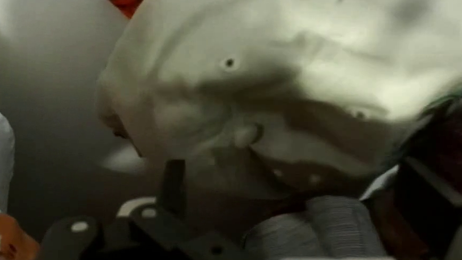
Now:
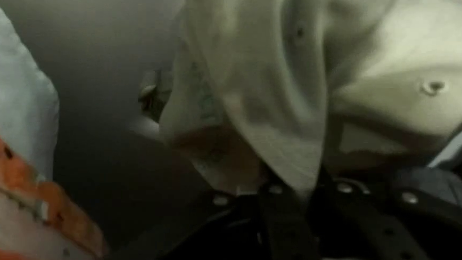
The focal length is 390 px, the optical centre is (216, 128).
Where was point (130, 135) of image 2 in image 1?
[84, 170]
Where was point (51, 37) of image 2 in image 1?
[10, 80]
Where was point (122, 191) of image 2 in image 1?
hidden
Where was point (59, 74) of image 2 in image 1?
[17, 113]
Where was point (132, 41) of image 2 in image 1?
[84, 86]
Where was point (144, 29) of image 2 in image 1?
[96, 75]
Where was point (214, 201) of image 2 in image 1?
on the gripper
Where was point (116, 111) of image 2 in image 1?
[70, 148]
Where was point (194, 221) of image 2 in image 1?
on the gripper
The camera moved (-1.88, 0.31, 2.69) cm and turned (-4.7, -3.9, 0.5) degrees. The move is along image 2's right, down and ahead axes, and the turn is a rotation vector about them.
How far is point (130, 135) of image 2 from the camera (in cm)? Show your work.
Same point in image 1: (84, 170)
Lens distortion: small
With the camera's turn undone = (84, 170) rotated by (4.7, 3.9, -0.5) degrees = (114, 138)
Disparity in x = 114 − 130 = -16 px
Pixels from centre = 114 − 216 = -102 px
Depth = (focal length × move right − pixels from centre × move ahead) / disparity = (390 × (-1.88) − (-102) × 2.69) / (-16) = (-733.2 − (-274.38)) / (-16) = -458.82 / (-16) = 28.7 cm
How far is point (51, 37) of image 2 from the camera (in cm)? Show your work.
Same point in image 1: (10, 80)
Lens distortion: small
With the camera's turn undone = (10, 80) rotated by (4.7, 3.9, -0.5) degrees = (40, 51)
Disparity in y = 51 − 37 = 14 px
Pixels from centre = 51 − 128 = -77 px
Depth = (focal length × move down − pixels from centre × move ahead) / disparity = (390 × 0.31 − (-77) × 2.69) / 14 = (120.9 − (-207.13)) / 14 = 328.03 / 14 = 23.4 cm
